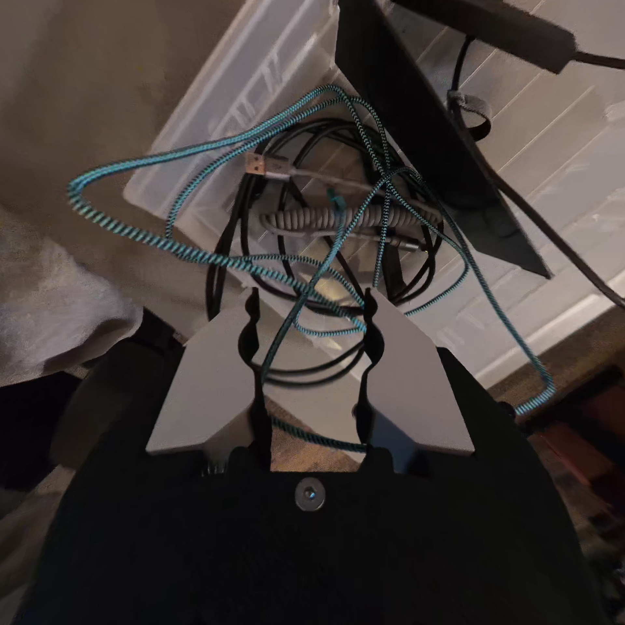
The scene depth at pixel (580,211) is 18cm.
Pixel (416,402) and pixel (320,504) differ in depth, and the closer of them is pixel (320,504).
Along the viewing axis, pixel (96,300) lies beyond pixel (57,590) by 24cm.
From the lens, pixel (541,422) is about 126cm away.
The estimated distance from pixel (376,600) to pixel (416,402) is 4cm.
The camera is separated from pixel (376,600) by 4cm.
